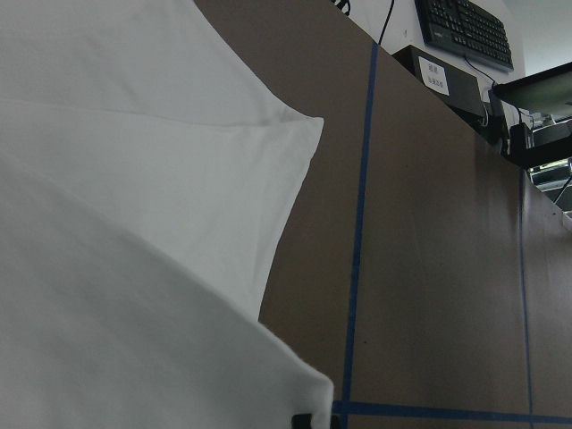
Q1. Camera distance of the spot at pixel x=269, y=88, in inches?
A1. 14.4 in

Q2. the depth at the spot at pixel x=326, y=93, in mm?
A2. 417 mm

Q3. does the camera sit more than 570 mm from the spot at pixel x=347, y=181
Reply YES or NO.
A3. NO

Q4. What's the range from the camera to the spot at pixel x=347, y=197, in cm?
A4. 40.8 cm

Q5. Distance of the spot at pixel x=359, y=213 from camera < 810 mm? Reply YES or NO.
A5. YES

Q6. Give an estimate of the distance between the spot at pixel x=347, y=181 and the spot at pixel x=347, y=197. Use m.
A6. 0.016 m

